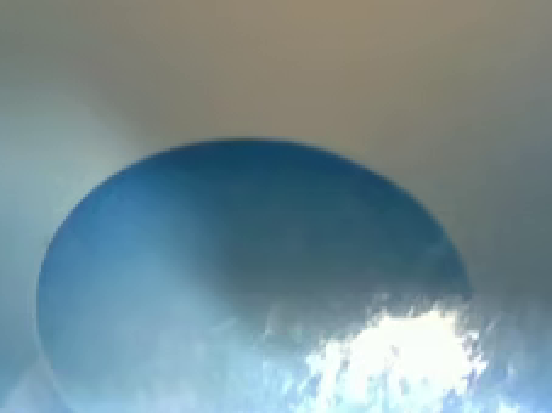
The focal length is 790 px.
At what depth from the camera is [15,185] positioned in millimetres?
71

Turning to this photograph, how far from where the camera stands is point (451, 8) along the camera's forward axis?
0.200ft

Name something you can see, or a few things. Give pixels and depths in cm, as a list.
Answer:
- phone (263, 195): 7.0 cm

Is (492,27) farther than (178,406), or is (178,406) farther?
(178,406)

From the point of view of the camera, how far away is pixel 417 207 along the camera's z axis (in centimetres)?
7.0

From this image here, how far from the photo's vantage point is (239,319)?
7.7 cm

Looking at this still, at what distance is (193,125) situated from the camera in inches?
2.63

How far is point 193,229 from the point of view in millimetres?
72

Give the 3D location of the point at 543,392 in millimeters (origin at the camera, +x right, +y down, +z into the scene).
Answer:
(27, 19, 81)

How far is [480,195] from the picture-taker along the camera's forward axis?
0.229 ft

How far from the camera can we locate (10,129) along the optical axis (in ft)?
0.224

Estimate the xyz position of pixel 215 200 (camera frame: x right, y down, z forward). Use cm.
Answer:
(-0.5, -0.1, 7.0)
